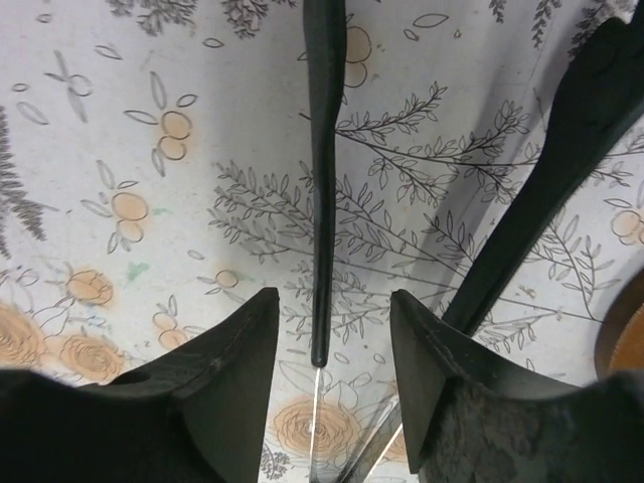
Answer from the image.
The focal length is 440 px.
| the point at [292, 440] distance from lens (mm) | 207 |
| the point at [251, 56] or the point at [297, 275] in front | point at [251, 56] |
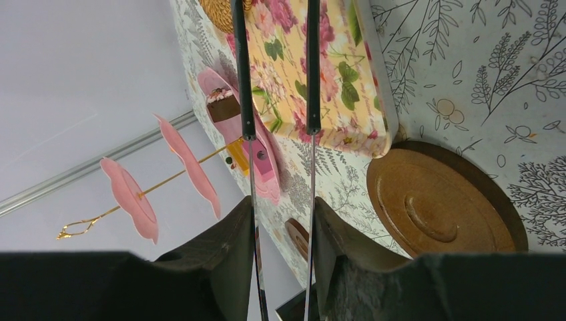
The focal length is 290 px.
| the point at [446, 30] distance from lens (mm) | 132 |
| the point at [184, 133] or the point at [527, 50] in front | point at [527, 50] |
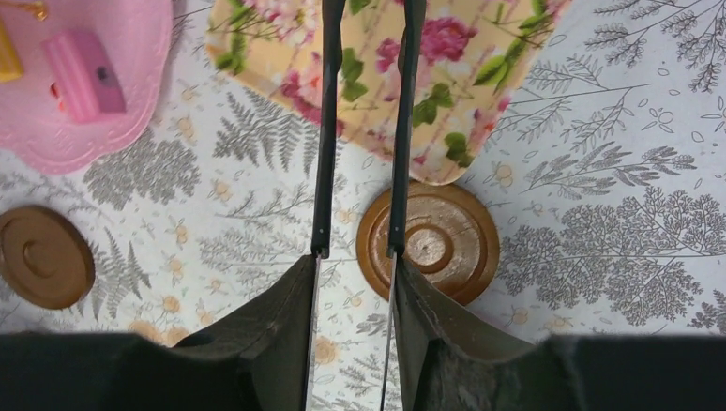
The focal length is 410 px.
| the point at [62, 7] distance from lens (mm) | 321 |
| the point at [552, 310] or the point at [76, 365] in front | point at [76, 365] |
